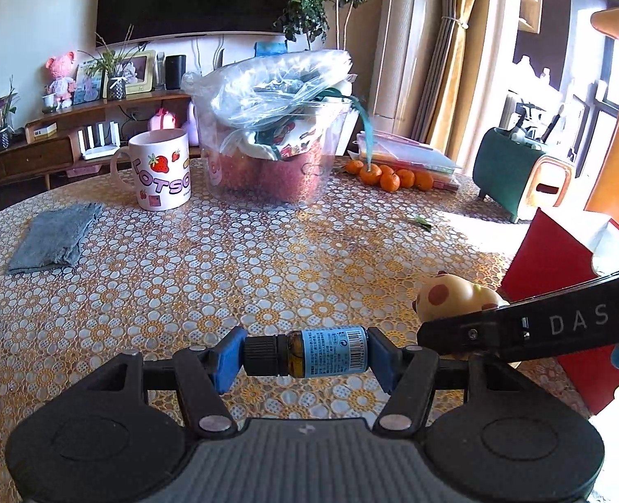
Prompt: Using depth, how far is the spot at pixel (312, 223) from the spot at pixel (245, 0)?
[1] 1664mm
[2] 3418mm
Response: 1

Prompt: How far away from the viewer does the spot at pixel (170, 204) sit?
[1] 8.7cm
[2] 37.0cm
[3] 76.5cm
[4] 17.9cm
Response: 2

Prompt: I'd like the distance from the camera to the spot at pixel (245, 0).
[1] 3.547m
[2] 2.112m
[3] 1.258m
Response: 3

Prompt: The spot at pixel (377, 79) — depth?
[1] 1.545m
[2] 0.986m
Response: 1

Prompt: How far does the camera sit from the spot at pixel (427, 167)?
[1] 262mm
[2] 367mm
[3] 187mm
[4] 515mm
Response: 4

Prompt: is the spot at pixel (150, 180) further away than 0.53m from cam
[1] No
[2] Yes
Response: 1

